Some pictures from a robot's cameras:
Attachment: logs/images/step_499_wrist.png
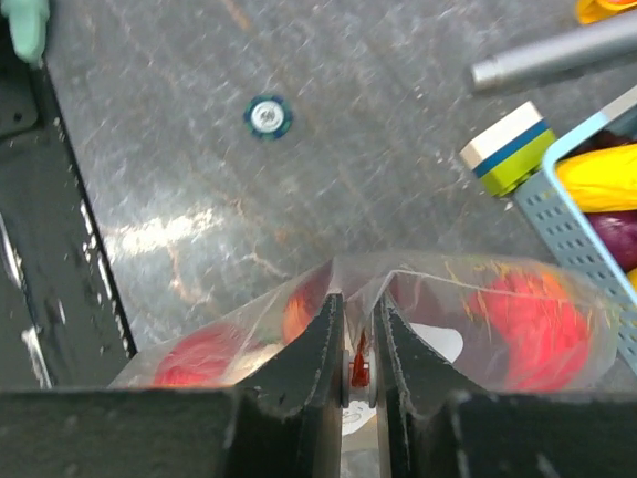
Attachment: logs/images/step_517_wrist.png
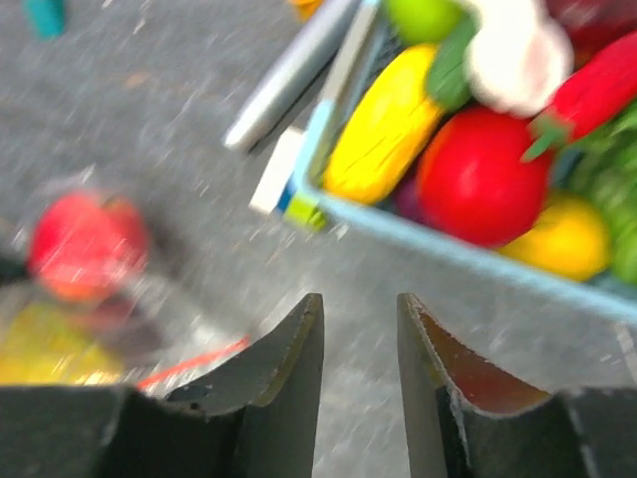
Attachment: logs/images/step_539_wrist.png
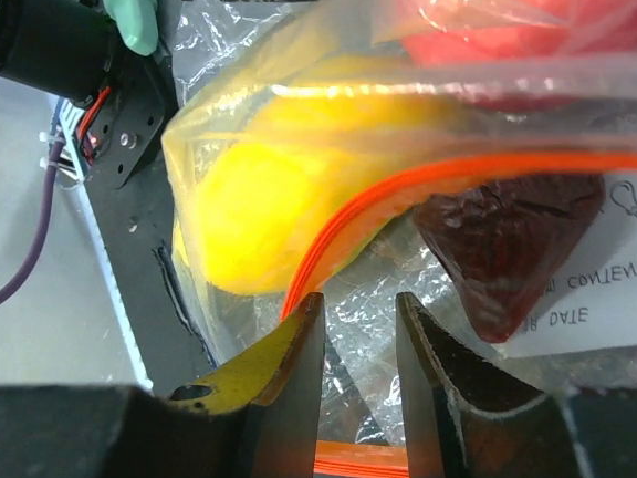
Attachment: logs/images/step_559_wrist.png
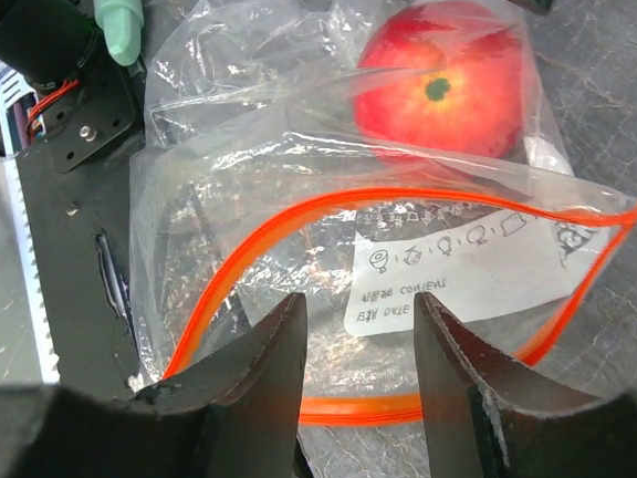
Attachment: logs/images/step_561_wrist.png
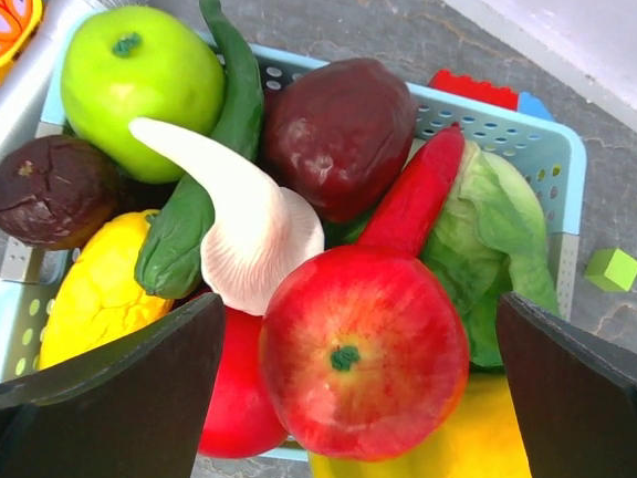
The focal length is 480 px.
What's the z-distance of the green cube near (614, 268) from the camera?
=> 335 millimeters.
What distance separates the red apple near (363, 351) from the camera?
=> 140 millimeters.
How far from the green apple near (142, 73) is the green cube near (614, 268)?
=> 333 millimeters.
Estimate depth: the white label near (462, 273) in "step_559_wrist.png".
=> 190 millimeters.
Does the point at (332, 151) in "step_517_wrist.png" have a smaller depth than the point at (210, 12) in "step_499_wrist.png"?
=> Yes.
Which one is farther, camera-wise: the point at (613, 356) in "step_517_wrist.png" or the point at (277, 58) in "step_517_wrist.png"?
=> The point at (277, 58) in "step_517_wrist.png".
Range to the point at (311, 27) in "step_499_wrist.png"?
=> 427 millimeters.
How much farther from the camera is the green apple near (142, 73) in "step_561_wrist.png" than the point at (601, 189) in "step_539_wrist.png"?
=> 80 millimeters.
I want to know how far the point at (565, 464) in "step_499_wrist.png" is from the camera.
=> 29 millimeters.
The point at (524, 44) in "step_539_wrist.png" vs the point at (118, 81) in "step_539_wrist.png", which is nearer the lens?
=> The point at (524, 44) in "step_539_wrist.png".
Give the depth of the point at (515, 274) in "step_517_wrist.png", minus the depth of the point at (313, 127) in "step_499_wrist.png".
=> -149 millimeters.
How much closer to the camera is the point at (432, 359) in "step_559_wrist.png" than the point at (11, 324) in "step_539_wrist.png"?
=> 326 millimeters.
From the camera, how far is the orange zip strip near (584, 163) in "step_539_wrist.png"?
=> 135 millimeters.
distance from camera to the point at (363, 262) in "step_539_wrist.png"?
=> 192 millimeters.
